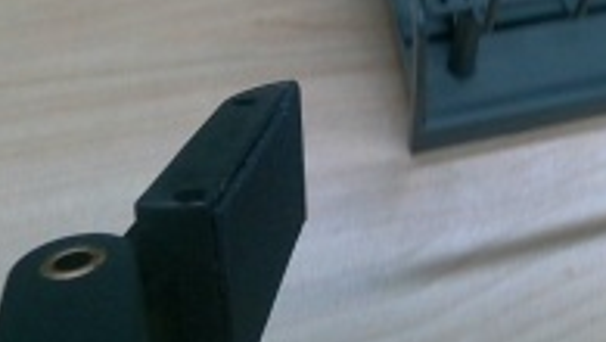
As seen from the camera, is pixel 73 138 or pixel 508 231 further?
pixel 73 138

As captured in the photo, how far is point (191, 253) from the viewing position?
74mm

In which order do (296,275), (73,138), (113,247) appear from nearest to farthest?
(113,247) < (296,275) < (73,138)

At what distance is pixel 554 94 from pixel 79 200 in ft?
0.481

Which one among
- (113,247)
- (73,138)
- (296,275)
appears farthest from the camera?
(73,138)

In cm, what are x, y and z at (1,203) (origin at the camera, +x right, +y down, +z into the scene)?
(-8.5, 0.8, 21.5)

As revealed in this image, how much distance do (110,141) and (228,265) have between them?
0.157m

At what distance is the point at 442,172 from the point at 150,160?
0.089 meters

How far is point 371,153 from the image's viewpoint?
214mm

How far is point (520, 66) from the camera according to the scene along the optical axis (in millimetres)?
204

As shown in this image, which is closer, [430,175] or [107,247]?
[107,247]

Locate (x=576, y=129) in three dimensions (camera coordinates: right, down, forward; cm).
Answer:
(9.1, -1.3, 21.3)

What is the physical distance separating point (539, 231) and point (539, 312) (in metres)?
0.024

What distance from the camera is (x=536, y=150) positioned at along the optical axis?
0.211 metres

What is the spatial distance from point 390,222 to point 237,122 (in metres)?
0.119

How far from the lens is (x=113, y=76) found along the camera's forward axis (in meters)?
0.234

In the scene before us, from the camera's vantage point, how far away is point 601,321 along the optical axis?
185 millimetres

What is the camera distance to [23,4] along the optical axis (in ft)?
0.827

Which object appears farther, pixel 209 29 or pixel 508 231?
pixel 209 29

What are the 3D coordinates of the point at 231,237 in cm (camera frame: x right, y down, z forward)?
(-0.7, 0.7, 7.6)

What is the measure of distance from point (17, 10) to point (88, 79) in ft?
0.139

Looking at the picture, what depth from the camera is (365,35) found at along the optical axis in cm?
23.6

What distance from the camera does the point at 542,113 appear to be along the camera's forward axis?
20.6 centimetres
